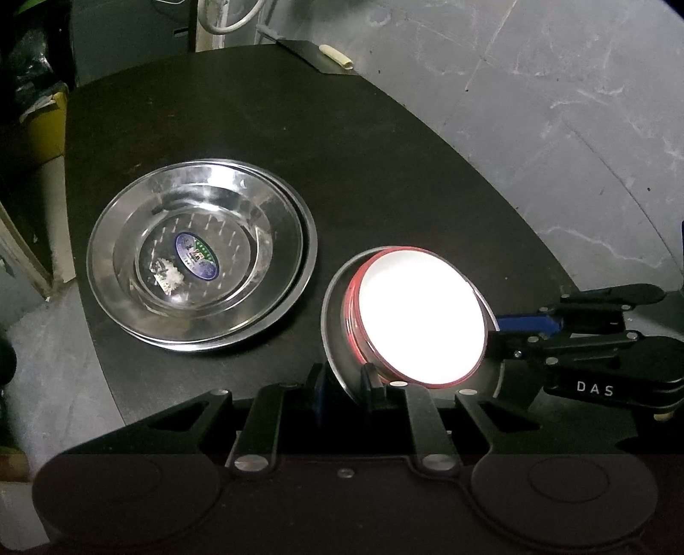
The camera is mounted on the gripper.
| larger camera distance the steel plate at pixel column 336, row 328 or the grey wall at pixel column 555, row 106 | the grey wall |
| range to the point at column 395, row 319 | 17 centimetres |
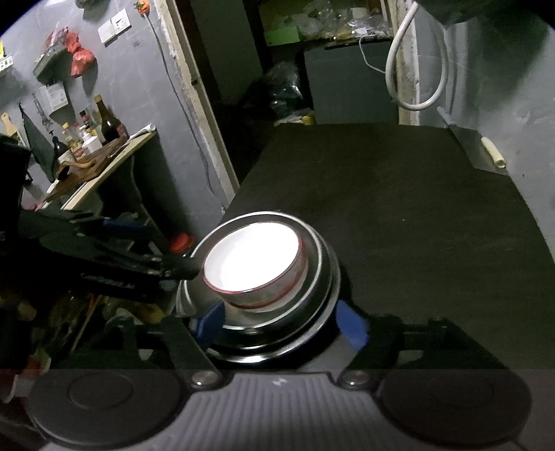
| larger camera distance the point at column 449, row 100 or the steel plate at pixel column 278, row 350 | the point at column 449, row 100 |
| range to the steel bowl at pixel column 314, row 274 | 21 centimetres |
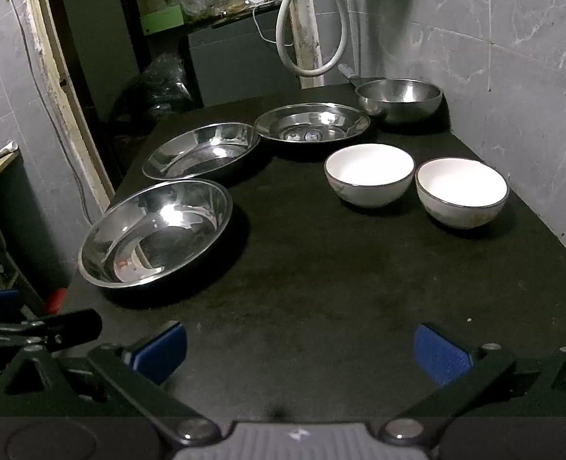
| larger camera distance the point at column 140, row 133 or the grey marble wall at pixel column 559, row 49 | the point at column 140, row 133 |
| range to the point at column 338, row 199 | 35 centimetres |
